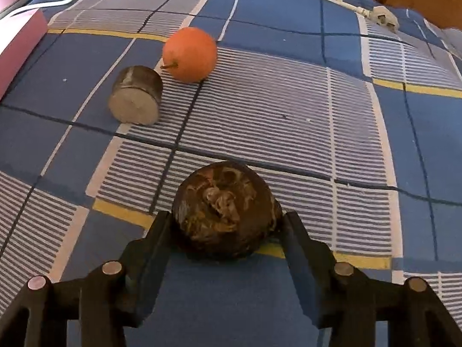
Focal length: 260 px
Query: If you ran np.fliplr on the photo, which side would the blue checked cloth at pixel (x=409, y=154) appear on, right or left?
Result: left
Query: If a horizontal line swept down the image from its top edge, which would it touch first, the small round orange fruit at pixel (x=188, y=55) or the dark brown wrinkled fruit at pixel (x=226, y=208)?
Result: the small round orange fruit
